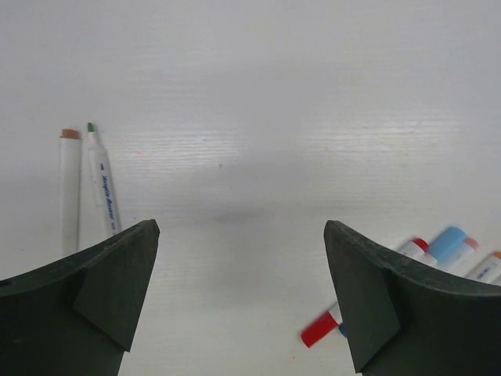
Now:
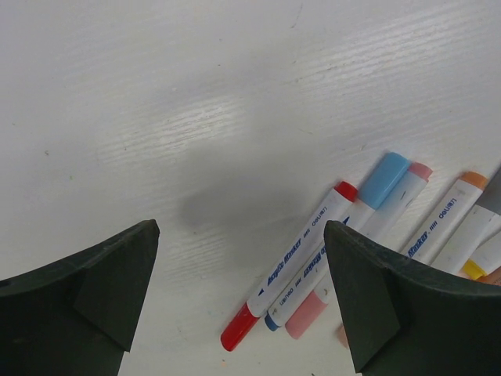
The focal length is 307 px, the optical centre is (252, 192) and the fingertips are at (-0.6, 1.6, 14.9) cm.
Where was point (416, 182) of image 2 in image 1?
[468, 250]
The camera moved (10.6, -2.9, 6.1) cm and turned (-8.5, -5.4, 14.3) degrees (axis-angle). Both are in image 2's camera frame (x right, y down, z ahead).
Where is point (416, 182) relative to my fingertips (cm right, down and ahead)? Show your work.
Match in image 1: (468, 250)
Lens distortion: small
Corrected for the turn = (468, 250) rotated by (8.5, 5.4, -14.3) degrees = (516, 144)
Disparity in x = 516 − 416 = 100 px
Pixels from centre = 516 − 252 = 264 px
Depth = (focal length × move right − pixels from centre × move ahead) ÷ disparity = (307 × 10.6 − 264 × 6.1) ÷ 100 = (3254.2 − 1610.4) ÷ 100 = 1643.8 ÷ 100 = 16.4 cm
Right of the camera = (x − centre x) × depth ÷ focal length = (416 − 252) × 16.4 ÷ 307 = 8.8 cm
Down from the camera = (y − centre y) × depth ÷ focal length = (182 − 192) × 16.4 ÷ 307 = -0.5 cm
Offset = (right, down, depth) − fingertips = (8.8, -0.5, 16.4) − (-0.6, 1.6, 14.9) = (9.4, -2.1, 1.5) cm
Between the fingers? no
